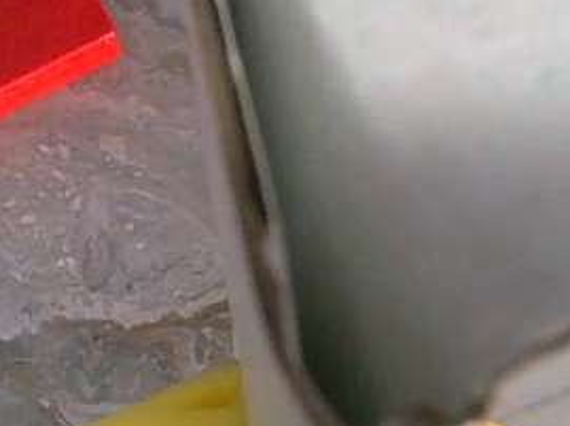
depth from camera for pixel x=9, y=302
I need it in centimeters. Tell me briefly. Answer: 26.3 centimetres or so.
Checking: how far is pixel x=39, y=270 from pixel x=147, y=344? I need it in centimeters. Answer in a sentence. Answer: The distance is about 4.1 centimetres.
Any idea how far pixel x=109, y=191 is from pixel x=7, y=200? I need it in centimeters. Tell me briefly. Answer: Approximately 3.2 centimetres.
I want to know how far pixel x=1, y=234 is from pixel x=85, y=145. I need it in centimeters. Tell me briefly. Answer: roughly 3.8 centimetres
